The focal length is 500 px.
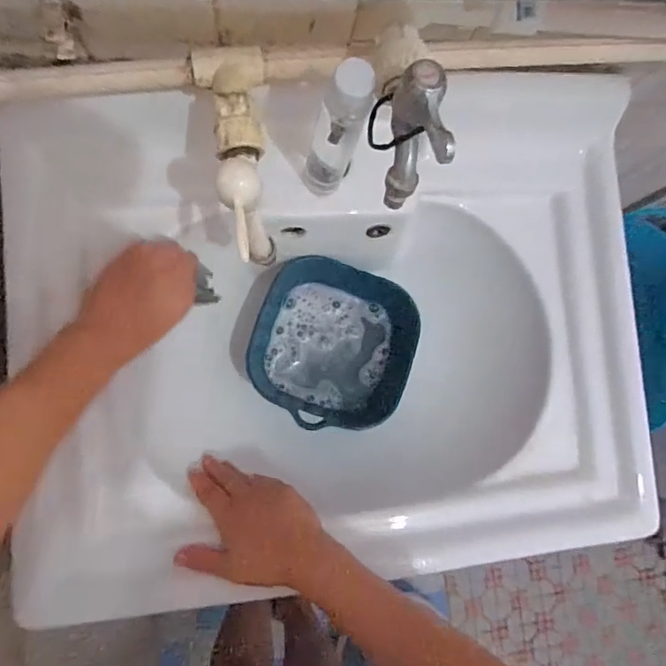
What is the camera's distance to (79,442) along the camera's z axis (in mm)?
443

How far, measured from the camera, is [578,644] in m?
1.315

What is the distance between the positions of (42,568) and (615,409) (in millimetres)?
554

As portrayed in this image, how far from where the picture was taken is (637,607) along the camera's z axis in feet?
4.485

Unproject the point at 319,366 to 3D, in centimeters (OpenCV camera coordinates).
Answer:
(-1.7, 4.1, 61.0)

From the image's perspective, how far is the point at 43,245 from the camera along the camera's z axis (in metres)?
0.440

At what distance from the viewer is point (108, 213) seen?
18.18 inches

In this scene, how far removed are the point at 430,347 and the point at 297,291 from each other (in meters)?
0.177

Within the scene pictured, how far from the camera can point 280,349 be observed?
1.978ft

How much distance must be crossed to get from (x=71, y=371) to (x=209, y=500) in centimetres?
18.2

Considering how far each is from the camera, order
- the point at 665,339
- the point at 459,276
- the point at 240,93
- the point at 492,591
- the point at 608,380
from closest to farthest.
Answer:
the point at 240,93, the point at 608,380, the point at 459,276, the point at 665,339, the point at 492,591

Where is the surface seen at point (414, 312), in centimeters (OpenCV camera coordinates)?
(9.5, -2.4, 57.9)

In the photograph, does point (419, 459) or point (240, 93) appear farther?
point (419, 459)

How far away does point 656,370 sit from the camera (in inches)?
44.66

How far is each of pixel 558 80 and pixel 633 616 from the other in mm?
1457

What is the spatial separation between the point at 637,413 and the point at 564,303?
13.3cm

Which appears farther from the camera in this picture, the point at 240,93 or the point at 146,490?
the point at 146,490

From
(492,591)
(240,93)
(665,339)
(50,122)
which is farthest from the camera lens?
(492,591)

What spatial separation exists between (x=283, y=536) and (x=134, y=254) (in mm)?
276

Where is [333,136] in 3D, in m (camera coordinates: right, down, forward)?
(0.000, -0.162, 0.411)

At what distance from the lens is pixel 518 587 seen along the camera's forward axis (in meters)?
1.280

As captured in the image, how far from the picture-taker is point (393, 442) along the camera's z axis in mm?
617

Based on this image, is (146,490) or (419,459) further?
(419,459)
